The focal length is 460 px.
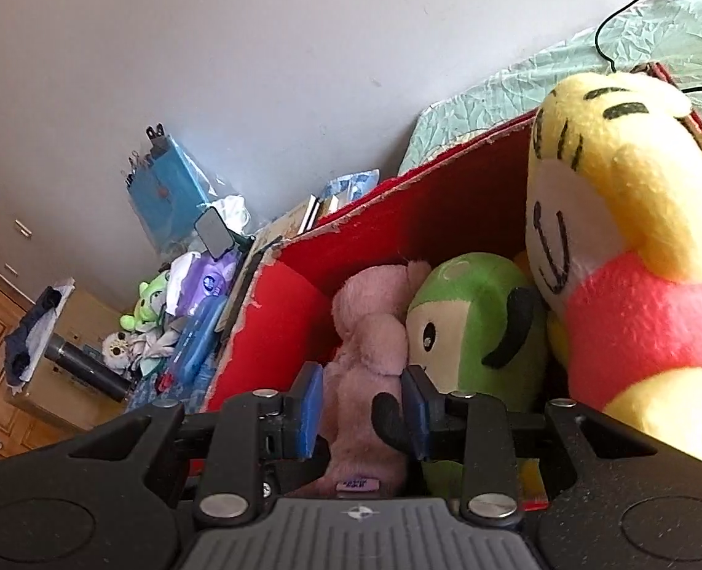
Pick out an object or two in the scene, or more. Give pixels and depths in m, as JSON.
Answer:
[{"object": "box", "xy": [262, 354], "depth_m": 0.302}, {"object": "bear", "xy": [373, 330], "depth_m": 0.233}, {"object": "green plush", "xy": [471, 330], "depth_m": 0.193}]

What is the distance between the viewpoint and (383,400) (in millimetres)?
186

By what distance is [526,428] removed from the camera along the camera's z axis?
0.284ft

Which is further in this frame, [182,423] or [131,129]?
[131,129]

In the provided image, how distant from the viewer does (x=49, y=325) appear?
962 mm

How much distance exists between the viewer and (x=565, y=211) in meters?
0.145

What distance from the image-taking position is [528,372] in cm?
18.9

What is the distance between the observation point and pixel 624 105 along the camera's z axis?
0.118 m

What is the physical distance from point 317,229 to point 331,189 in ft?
1.344

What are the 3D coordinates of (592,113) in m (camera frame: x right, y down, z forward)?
(0.077, -0.054, 0.124)

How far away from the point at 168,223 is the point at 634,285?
3.006 feet

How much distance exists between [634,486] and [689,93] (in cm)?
39.3

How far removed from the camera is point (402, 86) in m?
0.625

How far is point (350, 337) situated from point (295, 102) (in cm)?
55.2

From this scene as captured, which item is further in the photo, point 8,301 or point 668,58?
point 8,301

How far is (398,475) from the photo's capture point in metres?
0.190

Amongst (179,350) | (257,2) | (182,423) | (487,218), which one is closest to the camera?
(182,423)

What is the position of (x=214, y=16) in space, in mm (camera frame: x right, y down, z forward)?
(-215, -411, 597)
